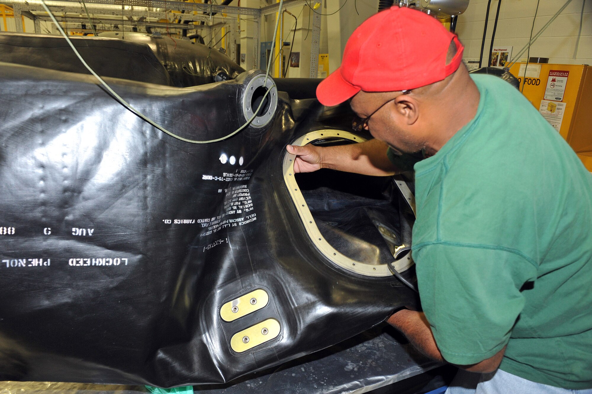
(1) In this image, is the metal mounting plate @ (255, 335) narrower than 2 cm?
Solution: No
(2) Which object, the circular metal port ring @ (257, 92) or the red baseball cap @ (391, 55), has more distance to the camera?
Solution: The circular metal port ring
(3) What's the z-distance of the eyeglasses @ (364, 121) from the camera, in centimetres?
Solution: Around 94 cm
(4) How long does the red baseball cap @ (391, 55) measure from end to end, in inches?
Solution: Around 9 in
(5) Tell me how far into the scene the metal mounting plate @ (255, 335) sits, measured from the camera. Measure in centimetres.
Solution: Around 112 cm
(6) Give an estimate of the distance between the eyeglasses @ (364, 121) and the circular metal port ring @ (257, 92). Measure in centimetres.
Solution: Around 29 cm
